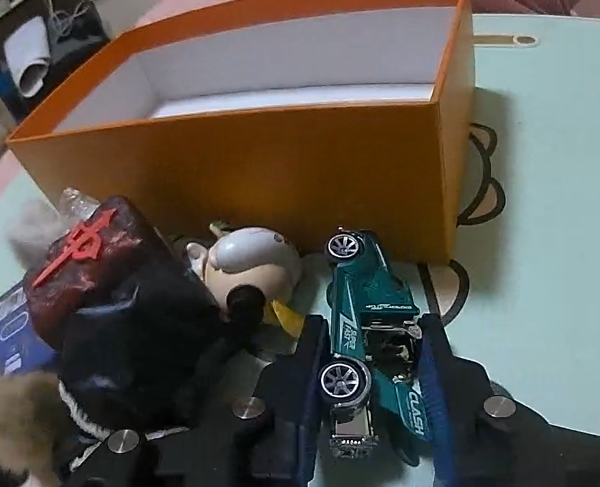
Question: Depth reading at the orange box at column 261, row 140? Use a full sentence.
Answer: The orange box at column 261, row 140 sits 125 mm from the camera.

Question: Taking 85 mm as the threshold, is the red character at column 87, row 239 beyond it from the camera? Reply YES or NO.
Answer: YES.

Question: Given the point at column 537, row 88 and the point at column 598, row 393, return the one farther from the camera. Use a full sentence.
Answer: Of the pair the point at column 537, row 88 and the point at column 598, row 393, the one farther out is the point at column 537, row 88.

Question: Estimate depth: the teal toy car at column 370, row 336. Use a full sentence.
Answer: The range from the camera to the teal toy car at column 370, row 336 is 117 mm.

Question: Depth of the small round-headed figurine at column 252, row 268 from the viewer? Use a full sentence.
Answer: From the viewpoint of this photo, the small round-headed figurine at column 252, row 268 is 133 mm away.

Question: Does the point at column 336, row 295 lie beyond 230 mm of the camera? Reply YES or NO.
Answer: NO.

